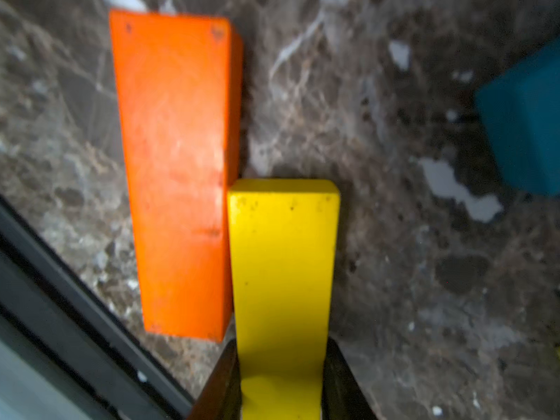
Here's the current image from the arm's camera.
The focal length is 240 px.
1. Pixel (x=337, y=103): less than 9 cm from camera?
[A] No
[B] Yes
B
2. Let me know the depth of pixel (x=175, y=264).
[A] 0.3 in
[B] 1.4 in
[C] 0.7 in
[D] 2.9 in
D
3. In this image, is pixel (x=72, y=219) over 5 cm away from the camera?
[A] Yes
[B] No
A
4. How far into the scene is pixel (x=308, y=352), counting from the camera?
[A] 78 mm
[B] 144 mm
A
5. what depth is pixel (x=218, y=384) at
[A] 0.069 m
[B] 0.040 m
A
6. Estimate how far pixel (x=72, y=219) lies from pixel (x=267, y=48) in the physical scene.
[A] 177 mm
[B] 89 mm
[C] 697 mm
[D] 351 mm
B
